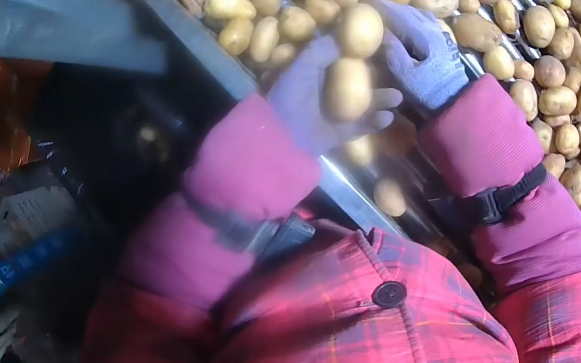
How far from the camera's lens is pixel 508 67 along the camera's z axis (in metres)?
0.302

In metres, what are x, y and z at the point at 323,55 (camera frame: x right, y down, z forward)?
(0.026, -0.103, 0.248)

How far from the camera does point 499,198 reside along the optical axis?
0.234 metres

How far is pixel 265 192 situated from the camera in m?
0.257

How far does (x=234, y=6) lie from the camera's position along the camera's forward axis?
0.311 meters

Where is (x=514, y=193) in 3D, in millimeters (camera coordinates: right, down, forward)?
(186, 17, 222)

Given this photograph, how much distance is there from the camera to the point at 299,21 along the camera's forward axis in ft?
1.001

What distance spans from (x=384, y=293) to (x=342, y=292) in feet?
0.088

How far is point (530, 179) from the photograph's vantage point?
216mm

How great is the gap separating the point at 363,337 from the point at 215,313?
0.150 metres

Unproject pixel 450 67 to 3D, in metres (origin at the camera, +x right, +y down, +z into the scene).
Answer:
(0.130, -0.091, 0.227)

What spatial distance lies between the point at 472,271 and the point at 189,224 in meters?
0.336

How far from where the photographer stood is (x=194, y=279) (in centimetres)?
25.3

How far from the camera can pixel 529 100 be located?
11.82 inches

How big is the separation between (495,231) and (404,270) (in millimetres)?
109

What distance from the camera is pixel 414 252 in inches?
8.54

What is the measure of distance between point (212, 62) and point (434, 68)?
8.49 inches
